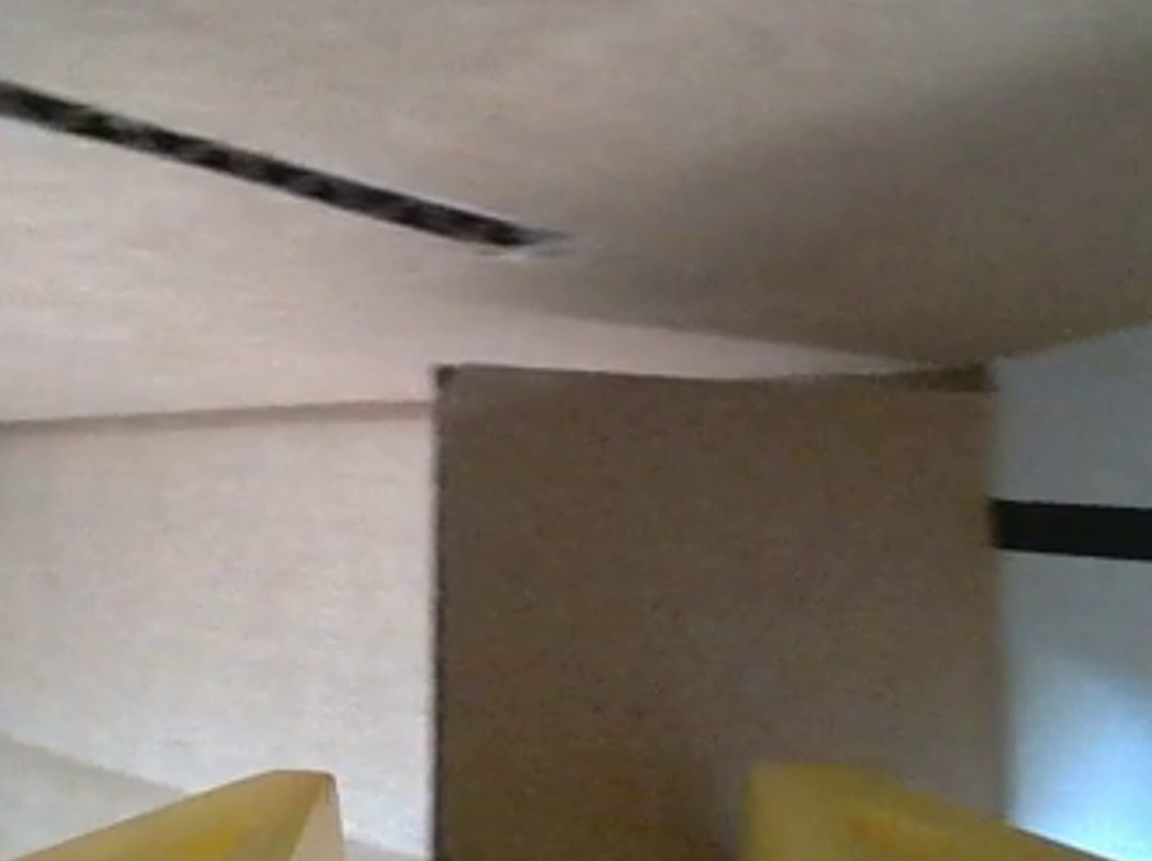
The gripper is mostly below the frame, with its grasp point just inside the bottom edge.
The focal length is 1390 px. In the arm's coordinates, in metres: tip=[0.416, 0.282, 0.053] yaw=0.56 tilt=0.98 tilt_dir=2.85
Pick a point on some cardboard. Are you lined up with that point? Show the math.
Cardboard: at (702, 579)
Where the gripper would land if lowered straight down: (540, 839)
Offset right in the picture ≈ 0.008 m
Offset up in the picture ≈ 0.018 m
Picture right, in the arm's axes = (cos(yaw), sin(yaw)) = (cos(0.56), sin(0.56)) = (0.847, 0.531)
Picture up, in the arm's axes = (-sin(yaw), cos(yaw)) = (-0.531, 0.847)
Move = offset right × picture right + offset up × picture up = 0.008 × (0.847, 0.531) + 0.018 × (-0.531, 0.847) = (-0.003, 0.019) m
Target = tip + move = (0.416, 0.282) + (-0.003, 0.019) = (0.413, 0.301) m
Length of the move = √((-0.003)² + 0.019²) = 0.019 m
Lined up (within 0.02 m)? 0.019 < 0.02, so yes
